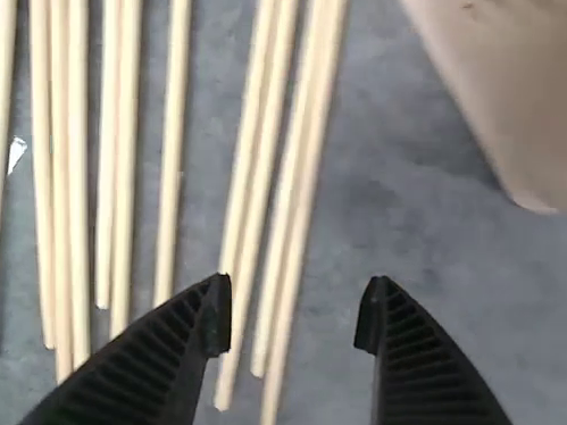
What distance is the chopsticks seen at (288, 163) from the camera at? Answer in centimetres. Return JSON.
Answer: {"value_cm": 18.5}
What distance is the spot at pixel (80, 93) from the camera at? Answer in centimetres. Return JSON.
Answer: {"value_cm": 17.3}
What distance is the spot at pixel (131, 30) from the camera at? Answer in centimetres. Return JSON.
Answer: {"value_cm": 17.0}
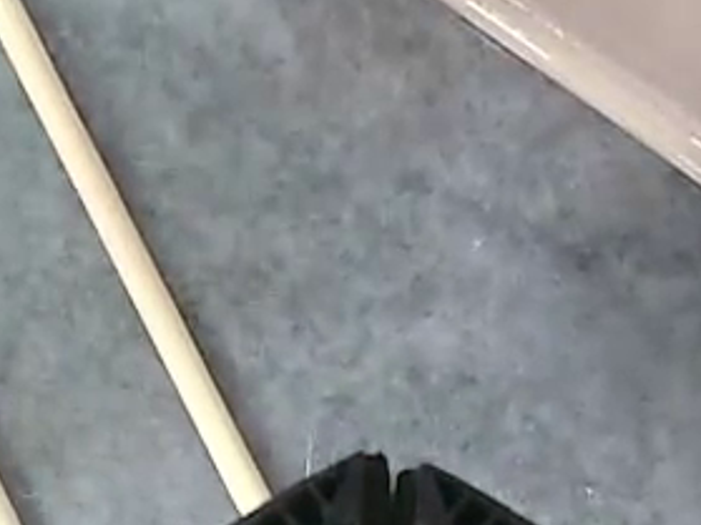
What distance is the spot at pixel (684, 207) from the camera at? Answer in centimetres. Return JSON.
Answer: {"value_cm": 18.6}
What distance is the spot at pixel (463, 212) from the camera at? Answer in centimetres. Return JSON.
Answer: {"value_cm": 18.8}
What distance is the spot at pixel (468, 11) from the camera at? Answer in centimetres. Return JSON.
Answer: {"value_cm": 18.6}
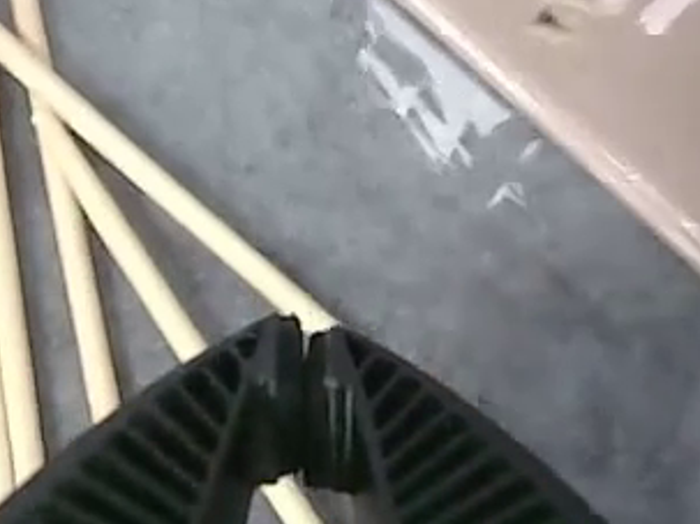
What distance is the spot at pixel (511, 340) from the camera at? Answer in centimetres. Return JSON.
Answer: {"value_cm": 21.8}
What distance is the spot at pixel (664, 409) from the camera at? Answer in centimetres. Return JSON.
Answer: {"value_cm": 21.8}
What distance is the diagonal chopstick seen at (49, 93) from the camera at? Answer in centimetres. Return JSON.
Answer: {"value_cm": 21.5}
